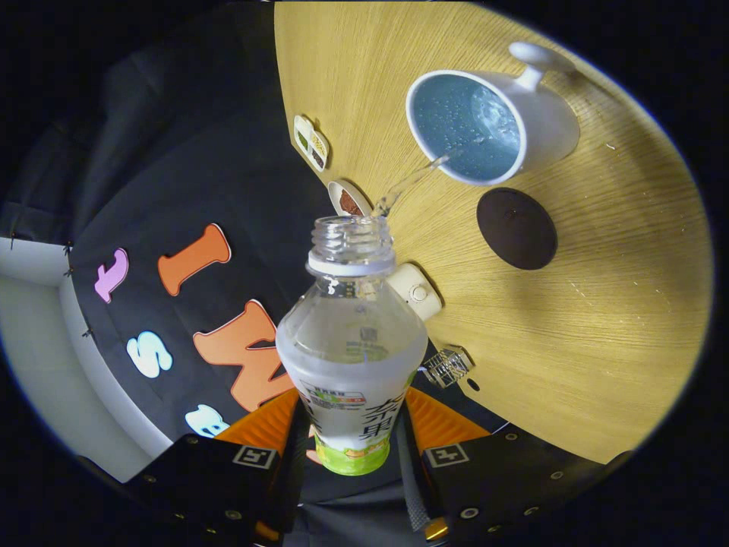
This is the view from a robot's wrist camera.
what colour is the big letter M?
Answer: orange
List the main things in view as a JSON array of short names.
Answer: ["plastic bottle", "white mug", "dark round coaster", "small divided dish", "small bowl with brown contents", "cream-coloured object", "metallic object", "letter shapes", "wooden table", "gripper"]
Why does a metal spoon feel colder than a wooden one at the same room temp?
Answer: Metal conducts heat away from your hand faster than wood does.
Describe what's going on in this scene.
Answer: A gripper is holding a clear plastic bottle and pouring water from it into a white mug. The mug is over a light wood table with a dark round coaster and a few small items on it. Colourful letter shapes are on a black surface to the left.
How far is the spot at pixel (x=156, y=252) from where the picture was taken in cm? Roughly is fine. Reply in plain English.
Answer: The camera is separated from the spot at pixel (x=156, y=252) by 70 centimetres.
